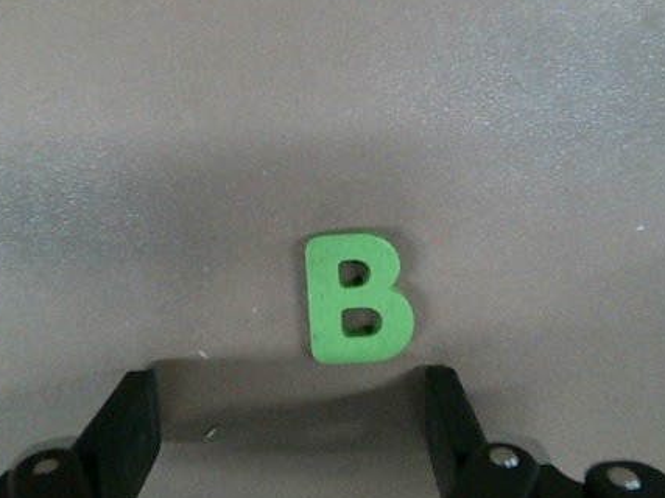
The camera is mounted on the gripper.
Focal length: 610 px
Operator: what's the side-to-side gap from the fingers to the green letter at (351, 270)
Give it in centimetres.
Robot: right by 1.6 cm
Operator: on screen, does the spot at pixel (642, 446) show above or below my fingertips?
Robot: below
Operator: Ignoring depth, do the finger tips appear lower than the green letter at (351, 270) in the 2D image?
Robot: yes
